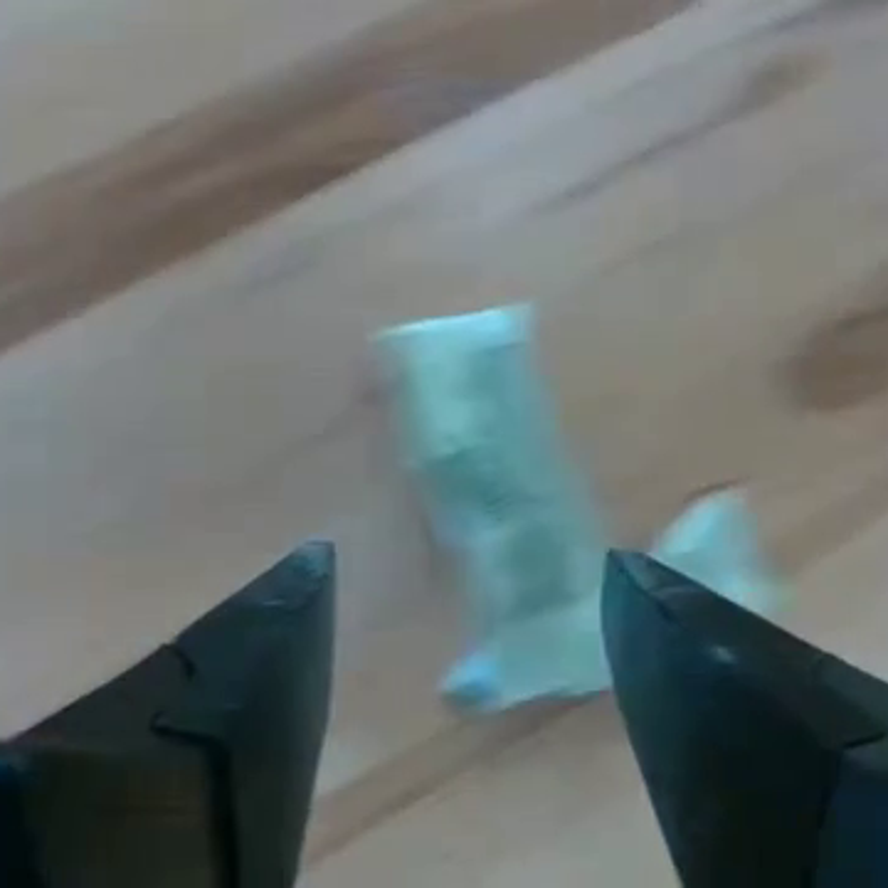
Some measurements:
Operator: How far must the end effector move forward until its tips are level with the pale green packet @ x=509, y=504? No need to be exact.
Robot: 1 in
